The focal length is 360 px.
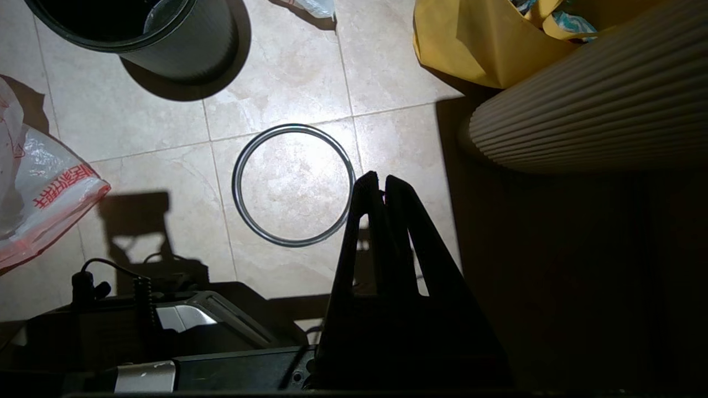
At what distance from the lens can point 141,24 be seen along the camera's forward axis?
2.300 feet

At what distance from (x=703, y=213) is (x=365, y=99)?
0.71 meters

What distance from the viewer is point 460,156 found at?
773 mm

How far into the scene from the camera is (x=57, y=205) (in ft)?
2.34

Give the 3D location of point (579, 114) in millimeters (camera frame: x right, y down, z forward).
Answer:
(249, -96, 389)

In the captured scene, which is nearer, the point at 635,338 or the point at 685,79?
the point at 685,79

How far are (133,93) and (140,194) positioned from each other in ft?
0.70

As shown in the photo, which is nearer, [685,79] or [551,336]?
[685,79]

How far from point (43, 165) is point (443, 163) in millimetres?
809

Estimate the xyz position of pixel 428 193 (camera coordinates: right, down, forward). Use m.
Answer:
(0.160, -0.016, 0.771)

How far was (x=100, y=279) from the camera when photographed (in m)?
0.75

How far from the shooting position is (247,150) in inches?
29.40

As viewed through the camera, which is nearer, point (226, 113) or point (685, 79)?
point (685, 79)

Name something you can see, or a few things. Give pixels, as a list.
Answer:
- hoop [293,185]
- bin [138,28]

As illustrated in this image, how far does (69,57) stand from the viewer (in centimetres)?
72.8

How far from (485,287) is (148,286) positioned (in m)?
0.65

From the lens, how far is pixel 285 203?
760mm

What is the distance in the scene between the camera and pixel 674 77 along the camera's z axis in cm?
26.9
